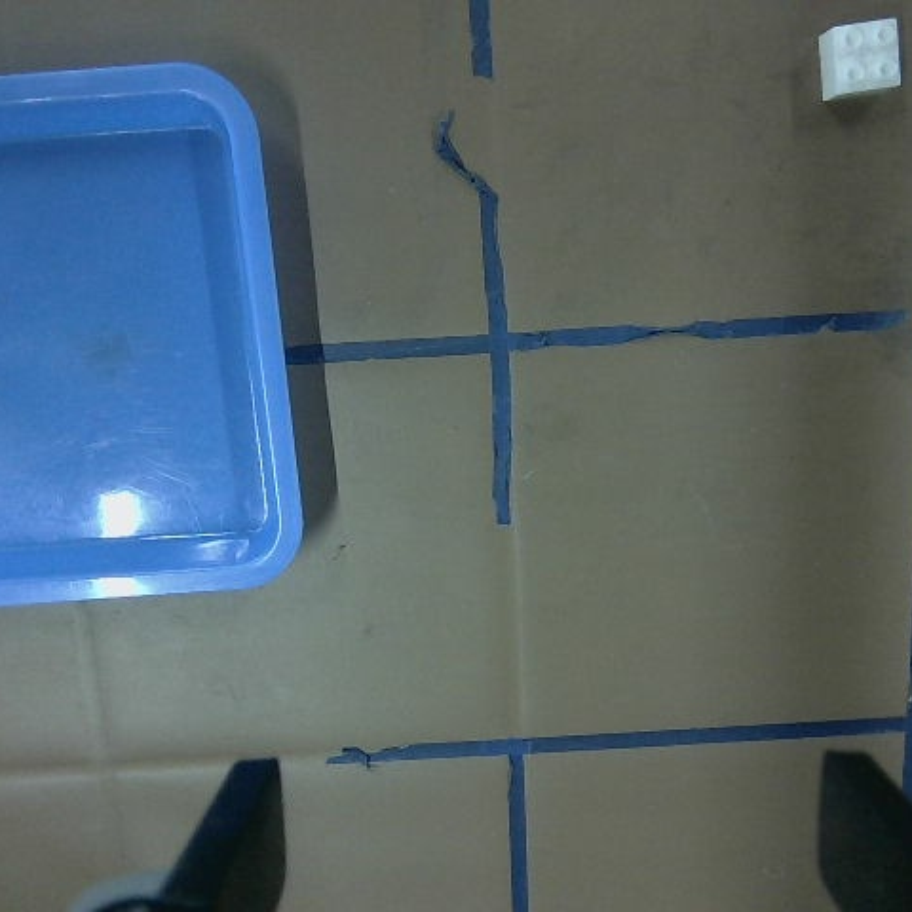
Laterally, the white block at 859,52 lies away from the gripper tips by 17.0 centimetres to the right.
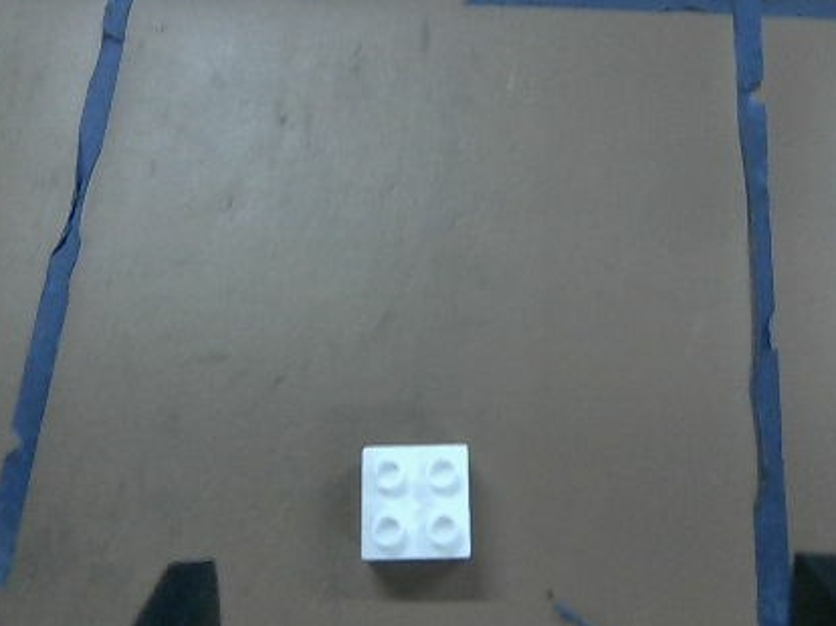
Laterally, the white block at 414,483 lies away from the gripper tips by 1.7 centimetres to the left.
